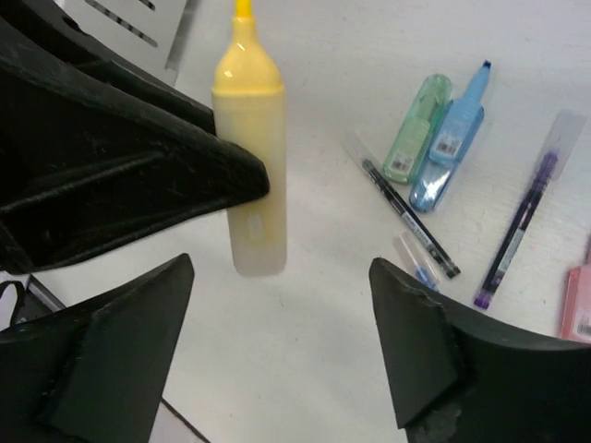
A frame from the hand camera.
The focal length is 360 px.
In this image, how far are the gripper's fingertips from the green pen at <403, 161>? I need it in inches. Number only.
6.5
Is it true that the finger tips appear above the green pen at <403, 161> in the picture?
no
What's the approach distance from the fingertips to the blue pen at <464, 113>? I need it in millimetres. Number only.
143
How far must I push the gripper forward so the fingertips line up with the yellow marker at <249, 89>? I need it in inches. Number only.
0.9
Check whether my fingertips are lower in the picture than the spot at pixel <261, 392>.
no
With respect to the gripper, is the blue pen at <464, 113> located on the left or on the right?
right
